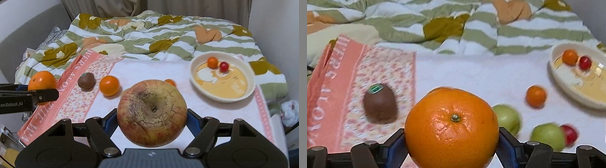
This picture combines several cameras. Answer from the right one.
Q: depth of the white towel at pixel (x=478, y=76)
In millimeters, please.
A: 447 mm.
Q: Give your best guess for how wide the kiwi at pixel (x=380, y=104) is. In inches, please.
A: 2.0 in.
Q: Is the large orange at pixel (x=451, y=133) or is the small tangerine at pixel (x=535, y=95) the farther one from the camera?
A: The small tangerine.
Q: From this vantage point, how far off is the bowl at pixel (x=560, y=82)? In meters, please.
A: 0.422 m.
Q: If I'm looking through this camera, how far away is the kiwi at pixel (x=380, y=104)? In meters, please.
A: 0.335 m.
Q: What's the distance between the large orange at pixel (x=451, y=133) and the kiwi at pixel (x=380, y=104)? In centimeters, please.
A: 23.8 cm.
